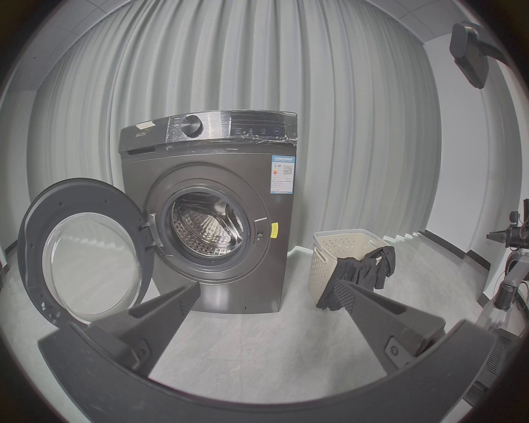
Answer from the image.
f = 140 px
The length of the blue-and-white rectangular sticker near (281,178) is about 0.110m.
